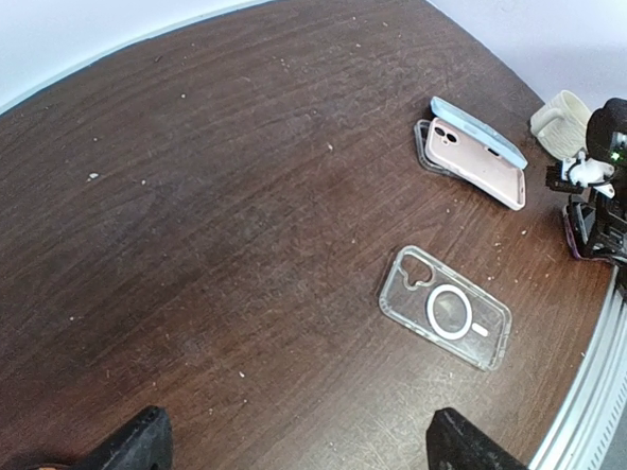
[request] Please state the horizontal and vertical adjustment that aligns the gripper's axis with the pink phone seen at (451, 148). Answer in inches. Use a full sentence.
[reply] To center the pink phone seen at (451, 148) on the tool axis, the gripper moves 7.4 in to the right and 1.2 in up.
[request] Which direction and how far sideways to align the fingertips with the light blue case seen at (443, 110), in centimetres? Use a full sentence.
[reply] The TCP must translate sideways to align with the light blue case seen at (443, 110), by 18.0 cm to the right.
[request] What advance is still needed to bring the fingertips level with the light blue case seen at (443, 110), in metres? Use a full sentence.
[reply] Measured along the approach axis, the fingertips are short of the light blue case seen at (443, 110) by 0.375 m.
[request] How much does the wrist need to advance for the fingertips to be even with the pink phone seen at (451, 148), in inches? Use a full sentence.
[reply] Measured along the approach axis, the fingertips are short of the pink phone seen at (451, 148) by 14.1 in.
